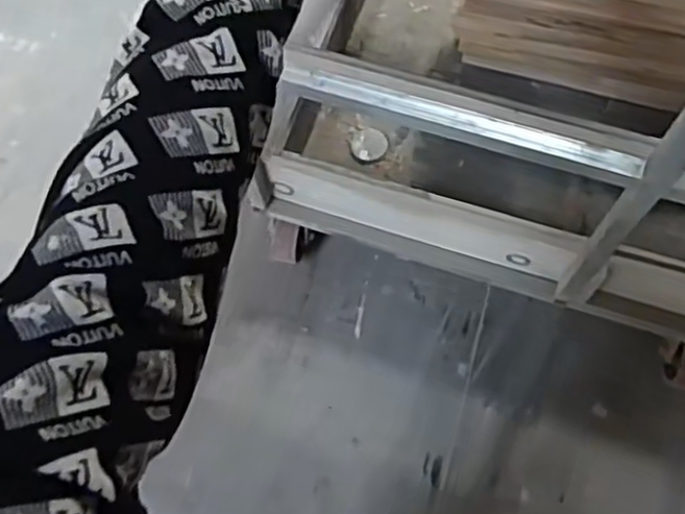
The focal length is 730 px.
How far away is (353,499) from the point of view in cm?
136.3

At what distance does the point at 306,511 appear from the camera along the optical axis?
4.471ft

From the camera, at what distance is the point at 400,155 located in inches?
53.07

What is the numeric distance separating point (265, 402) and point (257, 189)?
0.408 meters

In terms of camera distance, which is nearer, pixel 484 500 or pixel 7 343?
pixel 7 343

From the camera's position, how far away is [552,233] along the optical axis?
3.988 ft

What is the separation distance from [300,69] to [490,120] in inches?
9.54

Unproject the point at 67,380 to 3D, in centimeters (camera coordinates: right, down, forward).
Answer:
(-9.7, 4.2, 27.2)

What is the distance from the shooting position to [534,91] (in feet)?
4.474

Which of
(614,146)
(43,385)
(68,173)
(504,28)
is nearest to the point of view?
(43,385)

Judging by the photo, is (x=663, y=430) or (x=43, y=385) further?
(x=663, y=430)

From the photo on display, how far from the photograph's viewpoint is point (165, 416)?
317 mm

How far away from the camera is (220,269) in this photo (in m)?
0.344

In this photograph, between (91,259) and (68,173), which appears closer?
(91,259)

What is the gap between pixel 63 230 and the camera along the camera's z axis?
297mm

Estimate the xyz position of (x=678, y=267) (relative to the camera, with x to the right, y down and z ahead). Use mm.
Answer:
(514, 13, 1111)

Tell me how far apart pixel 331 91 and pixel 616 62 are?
0.634m

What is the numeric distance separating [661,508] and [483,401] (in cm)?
34.8

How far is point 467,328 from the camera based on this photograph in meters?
1.446

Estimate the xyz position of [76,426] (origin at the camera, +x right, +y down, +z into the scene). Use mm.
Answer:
(-92, 57, 271)

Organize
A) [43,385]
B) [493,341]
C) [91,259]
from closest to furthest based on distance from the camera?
[43,385] < [91,259] < [493,341]

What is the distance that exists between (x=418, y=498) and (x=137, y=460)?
1.145m

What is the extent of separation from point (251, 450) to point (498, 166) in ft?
2.258
